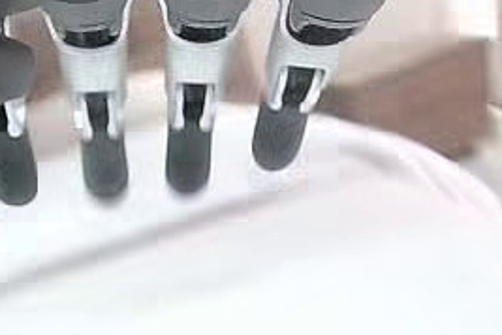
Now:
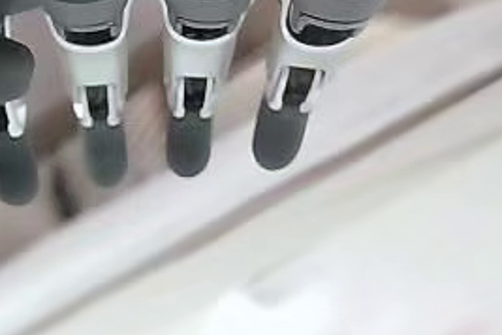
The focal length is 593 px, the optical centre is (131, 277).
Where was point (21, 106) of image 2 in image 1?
on the gripper
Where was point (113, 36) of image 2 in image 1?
on the gripper
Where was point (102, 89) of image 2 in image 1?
on the gripper
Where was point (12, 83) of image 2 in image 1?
on the gripper
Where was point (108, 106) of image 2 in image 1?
on the gripper
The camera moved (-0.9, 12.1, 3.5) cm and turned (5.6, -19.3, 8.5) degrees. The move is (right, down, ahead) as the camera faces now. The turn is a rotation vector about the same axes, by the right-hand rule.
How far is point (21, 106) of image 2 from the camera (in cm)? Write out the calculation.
Same point in image 1: it moves with the camera, so can't triangulate
Depth by eye ~ 14.4 cm
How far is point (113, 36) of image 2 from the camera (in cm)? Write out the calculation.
Same point in image 1: it moves with the camera, so can't triangulate
Depth by eye ~ 14.6 cm
